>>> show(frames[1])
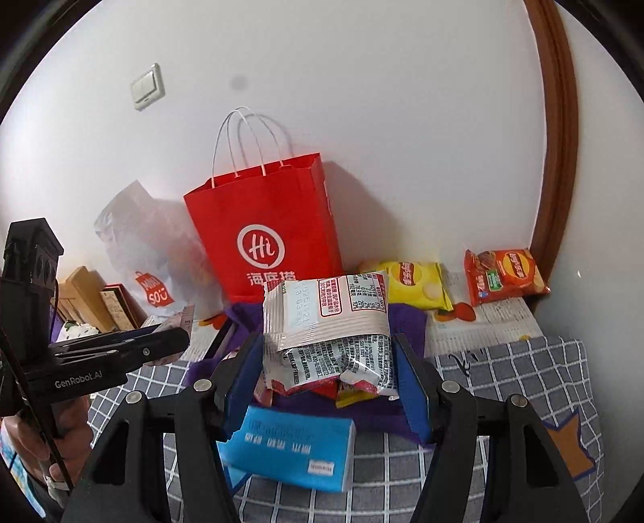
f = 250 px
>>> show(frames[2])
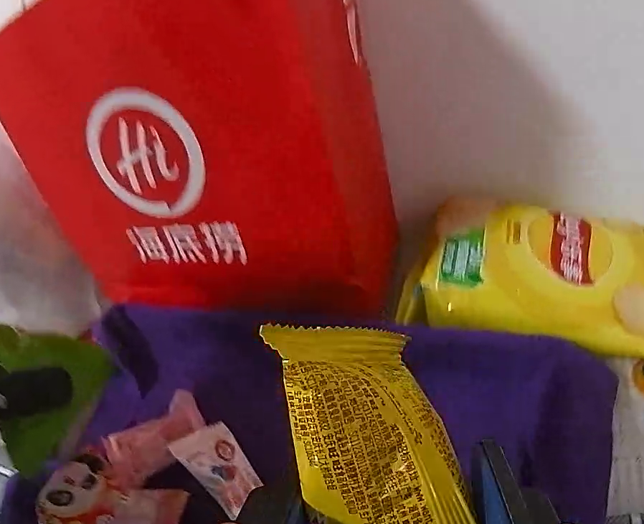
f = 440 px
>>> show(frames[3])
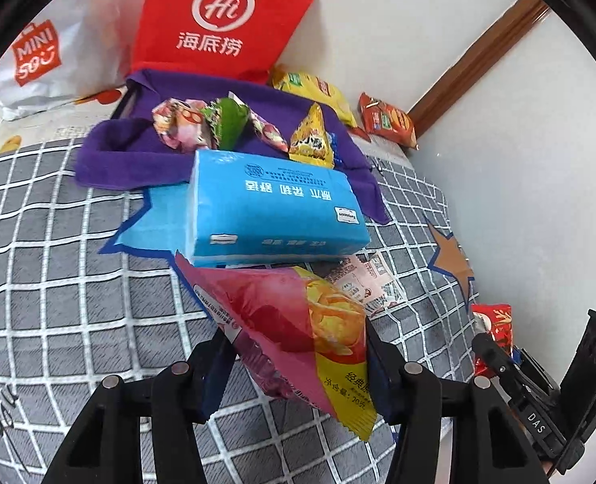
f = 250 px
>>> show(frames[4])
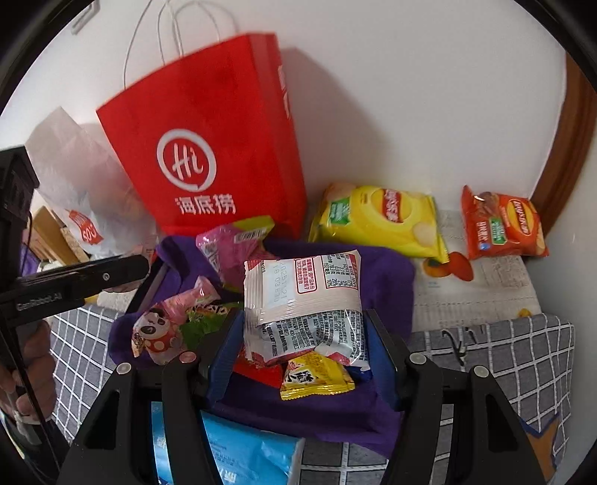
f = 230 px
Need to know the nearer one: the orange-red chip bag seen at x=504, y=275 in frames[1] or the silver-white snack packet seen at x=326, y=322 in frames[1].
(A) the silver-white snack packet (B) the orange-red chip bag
A

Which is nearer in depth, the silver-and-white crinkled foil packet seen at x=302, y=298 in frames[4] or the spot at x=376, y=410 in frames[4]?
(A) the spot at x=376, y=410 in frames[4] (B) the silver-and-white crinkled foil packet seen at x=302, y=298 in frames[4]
B

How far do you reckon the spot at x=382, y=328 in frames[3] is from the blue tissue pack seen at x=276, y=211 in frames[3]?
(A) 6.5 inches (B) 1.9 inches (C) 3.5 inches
A

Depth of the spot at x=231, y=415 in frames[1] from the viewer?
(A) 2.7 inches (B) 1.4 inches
A

